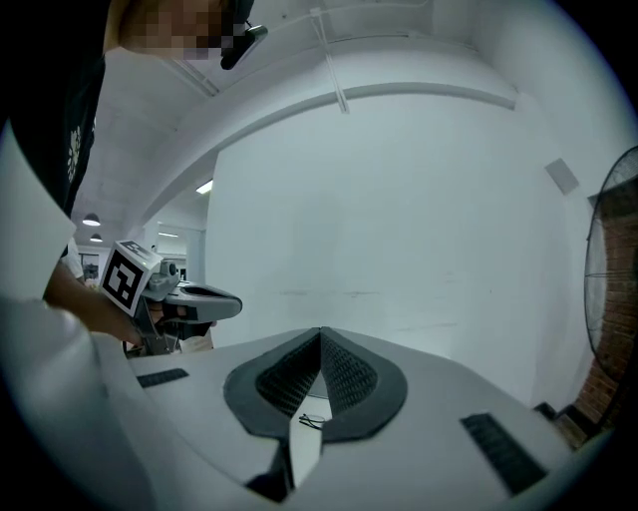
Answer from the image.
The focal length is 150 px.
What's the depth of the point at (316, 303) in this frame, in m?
From the viewpoint of this photo, the point at (316, 303) is 0.639 m away.
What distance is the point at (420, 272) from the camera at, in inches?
The z-distance from the camera to the point at (420, 272) is 20.4 in.
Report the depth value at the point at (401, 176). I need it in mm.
In camera coordinates, the point at (401, 176) has a depth of 559 mm.
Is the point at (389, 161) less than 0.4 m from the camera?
no
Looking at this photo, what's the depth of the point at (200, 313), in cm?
The z-distance from the camera to the point at (200, 313) is 15.5 cm.
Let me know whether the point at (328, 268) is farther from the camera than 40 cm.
yes
